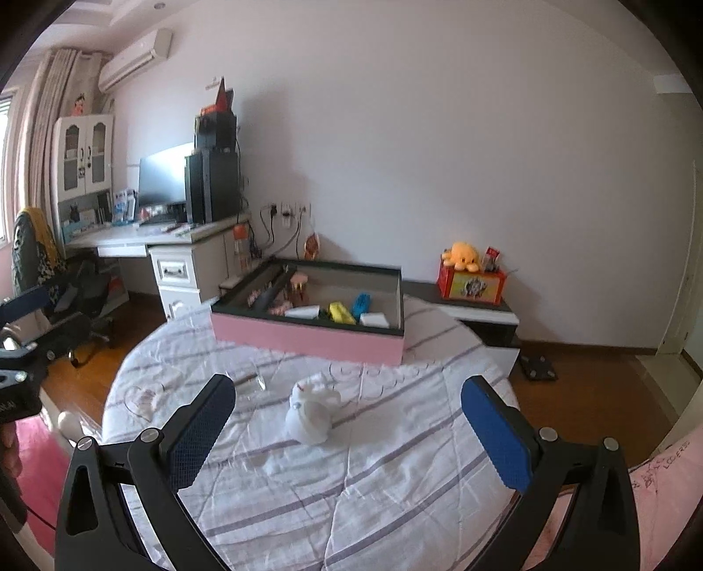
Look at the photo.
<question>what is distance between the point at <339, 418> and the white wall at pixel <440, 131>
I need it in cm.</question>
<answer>~138.1 centimetres</answer>
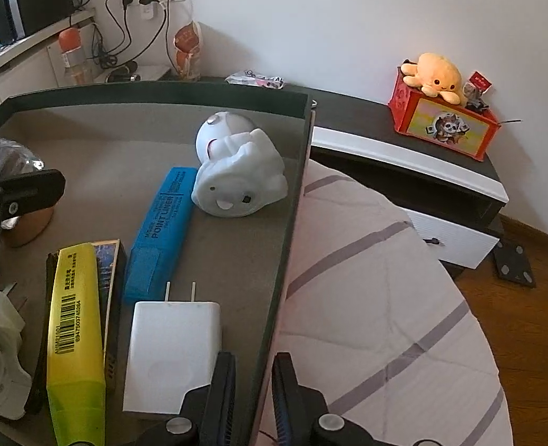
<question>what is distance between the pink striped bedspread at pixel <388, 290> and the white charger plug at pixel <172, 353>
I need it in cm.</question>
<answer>~11.8 centimetres</answer>
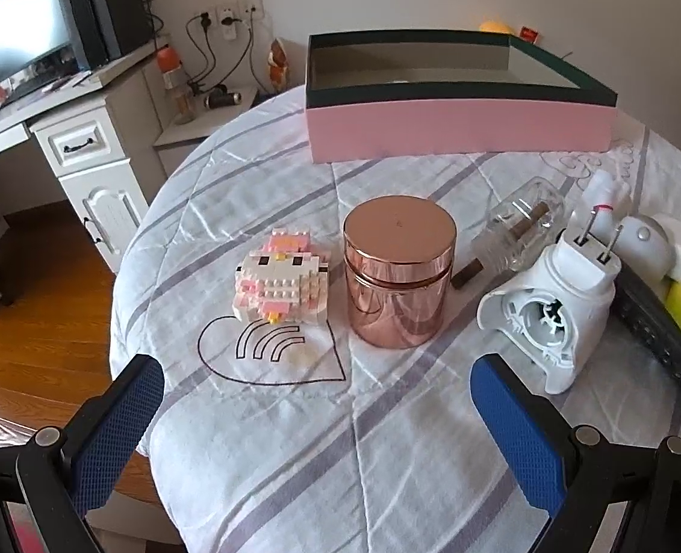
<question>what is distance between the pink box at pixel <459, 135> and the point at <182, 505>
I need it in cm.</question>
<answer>~29.3 centimetres</answer>
